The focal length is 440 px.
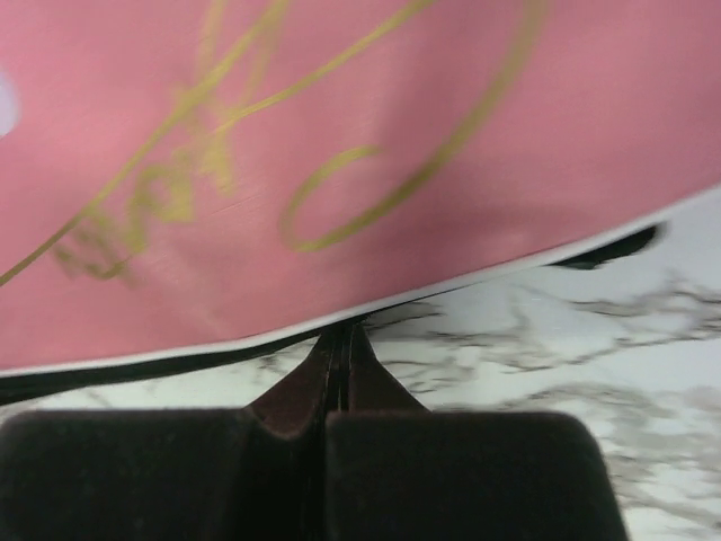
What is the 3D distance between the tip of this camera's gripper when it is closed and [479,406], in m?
0.058

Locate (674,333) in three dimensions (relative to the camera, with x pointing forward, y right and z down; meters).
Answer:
(0.134, 0.095, 0.018)

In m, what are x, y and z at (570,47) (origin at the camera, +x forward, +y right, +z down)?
(0.101, 0.048, -0.052)

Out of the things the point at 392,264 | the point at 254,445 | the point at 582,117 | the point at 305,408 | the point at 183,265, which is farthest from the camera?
the point at 183,265

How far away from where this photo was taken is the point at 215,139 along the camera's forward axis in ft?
0.418

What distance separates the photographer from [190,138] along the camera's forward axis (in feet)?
0.423

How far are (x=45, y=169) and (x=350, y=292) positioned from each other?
0.106m

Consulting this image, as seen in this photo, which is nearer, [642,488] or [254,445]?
[254,445]

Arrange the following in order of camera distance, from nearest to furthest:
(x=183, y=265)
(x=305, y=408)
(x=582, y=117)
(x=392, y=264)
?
(x=305, y=408)
(x=582, y=117)
(x=392, y=264)
(x=183, y=265)

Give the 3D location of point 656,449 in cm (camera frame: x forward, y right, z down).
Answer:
(16.1, 10.8, 6.5)

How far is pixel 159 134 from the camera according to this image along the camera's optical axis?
0.429ft

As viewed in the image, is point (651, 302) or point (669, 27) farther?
point (651, 302)

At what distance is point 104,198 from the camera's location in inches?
5.69

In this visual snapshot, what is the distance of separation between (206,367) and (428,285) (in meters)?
0.097

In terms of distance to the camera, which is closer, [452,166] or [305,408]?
[305,408]

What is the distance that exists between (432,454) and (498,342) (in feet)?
0.396

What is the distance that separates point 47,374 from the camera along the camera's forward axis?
0.189 metres

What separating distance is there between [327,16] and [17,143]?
0.107 metres

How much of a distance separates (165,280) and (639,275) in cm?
15.2

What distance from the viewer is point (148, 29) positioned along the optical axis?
0.116 metres

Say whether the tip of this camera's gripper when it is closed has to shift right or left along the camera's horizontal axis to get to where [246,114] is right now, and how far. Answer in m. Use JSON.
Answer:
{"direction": "left", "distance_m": 0.026}

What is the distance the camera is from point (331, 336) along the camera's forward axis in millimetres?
128

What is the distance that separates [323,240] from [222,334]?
5.9cm

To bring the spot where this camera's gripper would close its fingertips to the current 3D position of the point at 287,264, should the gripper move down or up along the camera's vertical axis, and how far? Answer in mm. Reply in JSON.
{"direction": "up", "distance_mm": 22}

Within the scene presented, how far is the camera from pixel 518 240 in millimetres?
121

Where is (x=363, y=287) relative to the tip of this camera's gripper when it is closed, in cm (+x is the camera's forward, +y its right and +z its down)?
(-1.5, 0.6, -1.5)

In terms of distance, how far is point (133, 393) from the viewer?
188mm
